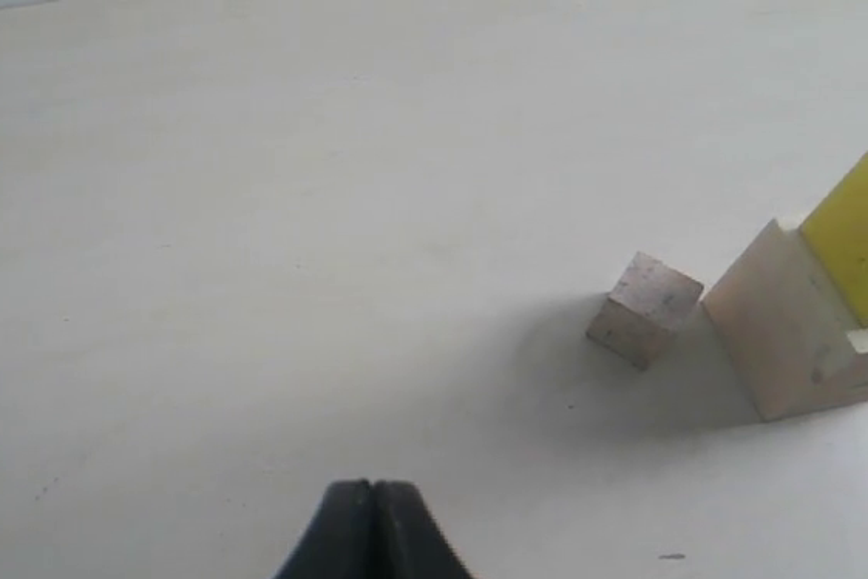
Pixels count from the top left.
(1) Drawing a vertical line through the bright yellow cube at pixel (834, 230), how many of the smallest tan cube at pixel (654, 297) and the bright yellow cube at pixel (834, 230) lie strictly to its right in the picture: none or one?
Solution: None
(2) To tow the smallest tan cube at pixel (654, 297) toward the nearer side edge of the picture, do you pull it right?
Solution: Yes
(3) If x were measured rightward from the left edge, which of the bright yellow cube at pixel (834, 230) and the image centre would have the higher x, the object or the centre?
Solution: The object
